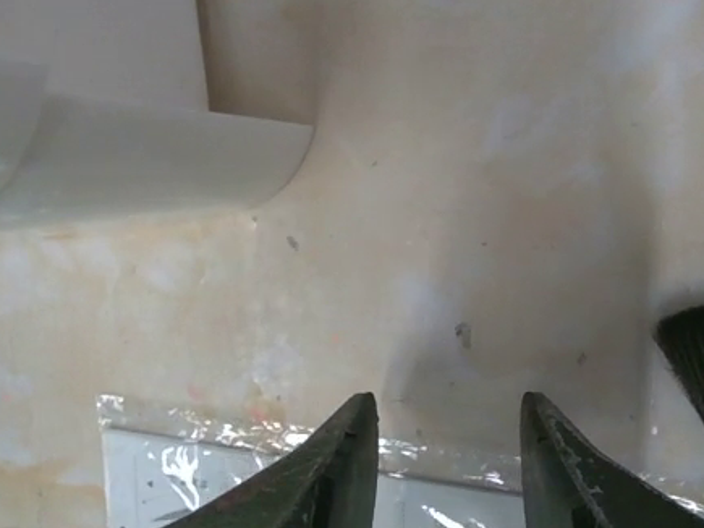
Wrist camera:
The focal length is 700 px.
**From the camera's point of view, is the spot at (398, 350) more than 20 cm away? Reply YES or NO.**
NO

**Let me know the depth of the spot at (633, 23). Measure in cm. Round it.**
13 cm

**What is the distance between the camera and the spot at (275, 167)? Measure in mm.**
150 mm

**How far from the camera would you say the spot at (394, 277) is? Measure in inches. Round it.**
6 in

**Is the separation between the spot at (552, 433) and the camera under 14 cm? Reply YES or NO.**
YES

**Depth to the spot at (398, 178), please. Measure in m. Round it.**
0.15 m

